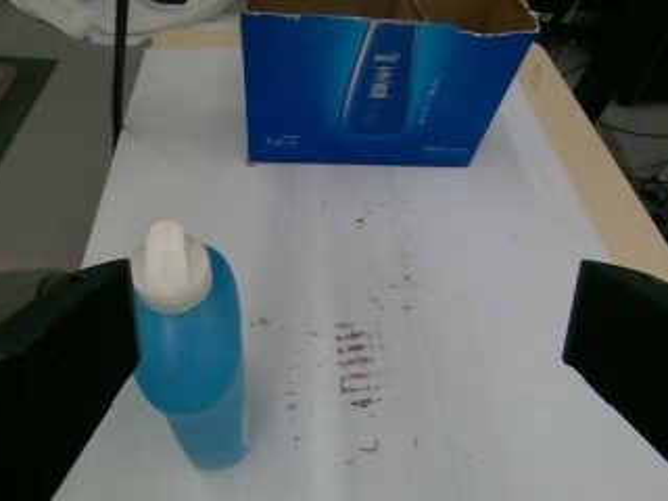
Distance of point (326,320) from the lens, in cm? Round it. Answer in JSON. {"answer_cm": 39}
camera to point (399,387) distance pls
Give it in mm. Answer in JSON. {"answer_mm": 361}
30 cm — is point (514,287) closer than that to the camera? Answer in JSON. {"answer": false}
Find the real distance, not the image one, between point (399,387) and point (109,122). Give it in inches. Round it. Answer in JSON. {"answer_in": 56}
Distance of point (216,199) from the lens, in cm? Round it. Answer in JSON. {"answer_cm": 45}
